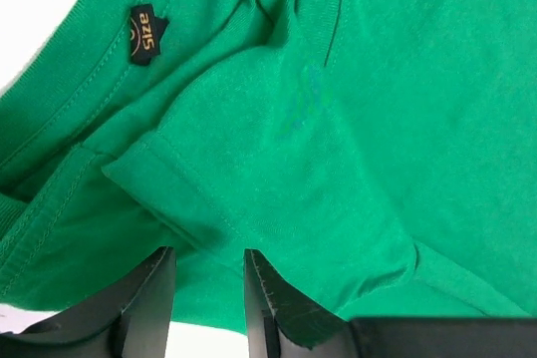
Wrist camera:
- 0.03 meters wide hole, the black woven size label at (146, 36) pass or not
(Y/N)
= Y
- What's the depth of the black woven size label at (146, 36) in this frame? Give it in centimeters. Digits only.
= 12.8
